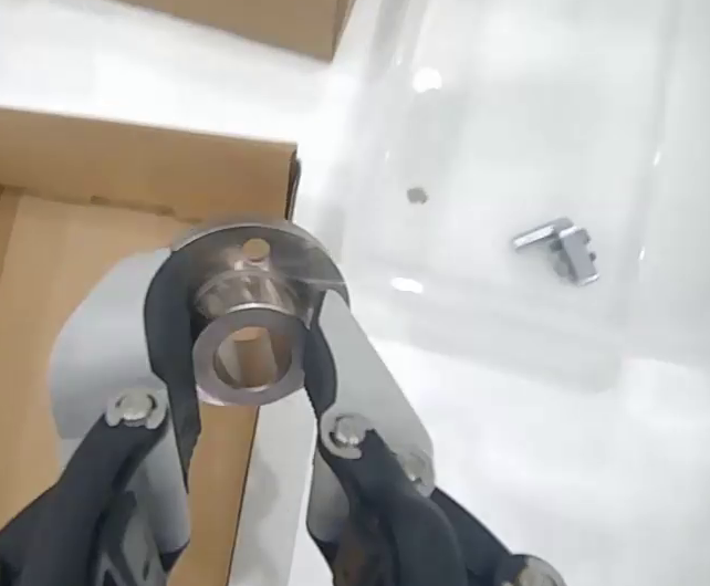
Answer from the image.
- Could you tell me how far apart the spot at pixel [553, 552] and the flanged metal bushing at [243, 368] really are, in millimeters?
- approximately 281mm
- Find the distance between the flanged metal bushing at [243, 368] and the camera. Give it in millimeters.
- approximately 136mm
- What depth would a depth sensor at the camera report for the spot at pixel [94, 167], in millimeters?
- approximately 292mm
- How far into the scene is the spot at pixel [333, 91], counting from the camera, in millimeters?
- approximately 363mm
- Range to the spot at pixel [158, 260], in millimeters?
- approximately 120mm
- What's the camera depth reading for the spot at pixel [553, 552], in millimeters?
- approximately 338mm
